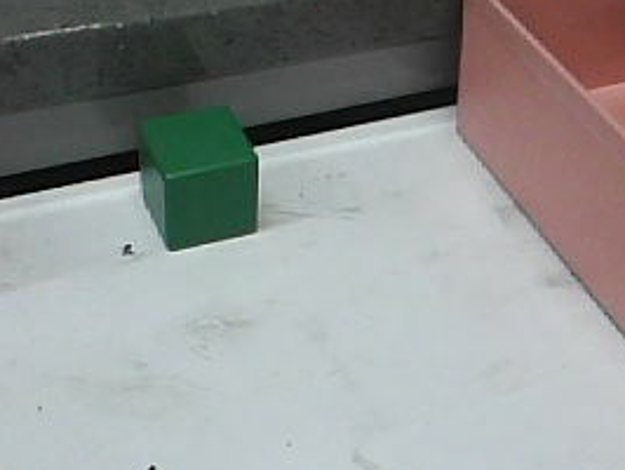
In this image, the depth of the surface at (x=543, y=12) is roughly 0.648 metres.
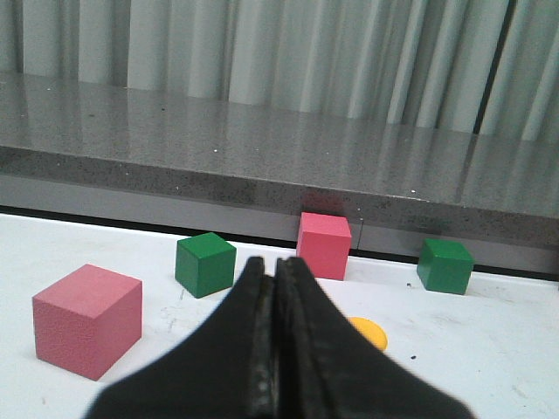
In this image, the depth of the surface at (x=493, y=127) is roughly 1.169 metres.
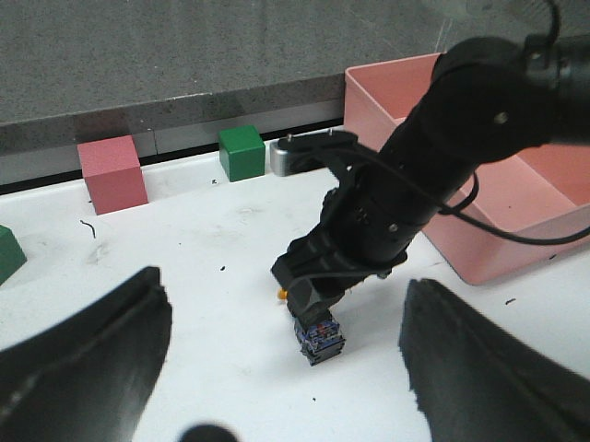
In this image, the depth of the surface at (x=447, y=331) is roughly 0.091 metres.
